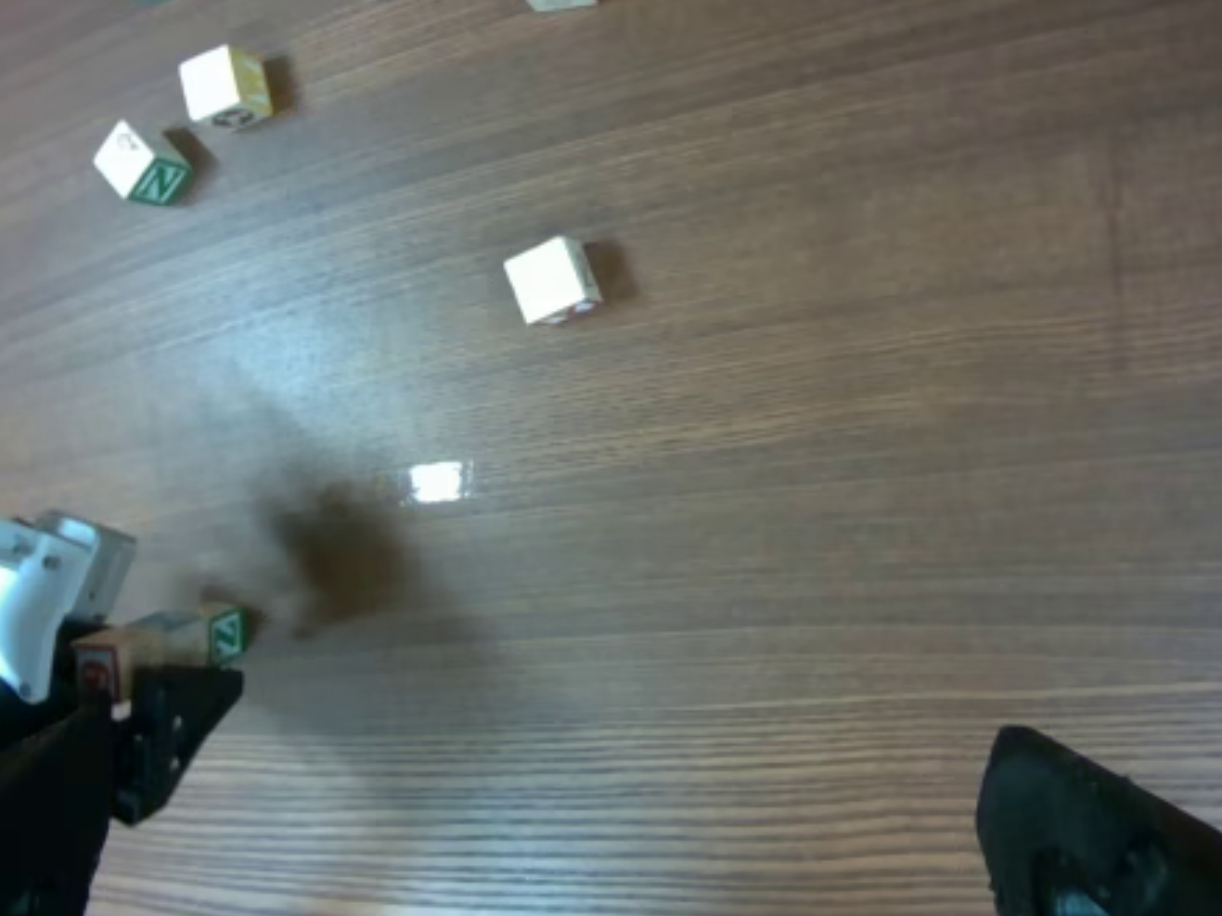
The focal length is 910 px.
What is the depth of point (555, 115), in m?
0.428
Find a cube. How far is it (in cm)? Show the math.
Position in the image: (549, 271)
Edges: (515, 297), (588, 269)
Size in the image = √((588 − 515)² + (297 − 269)²) = 78 px
True size ≈ 3.5 cm
Depth = focal length × true size / size in the image = 910 × 3.5 / 78 = 40.8 cm
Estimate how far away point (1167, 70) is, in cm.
34.9
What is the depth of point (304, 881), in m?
0.502
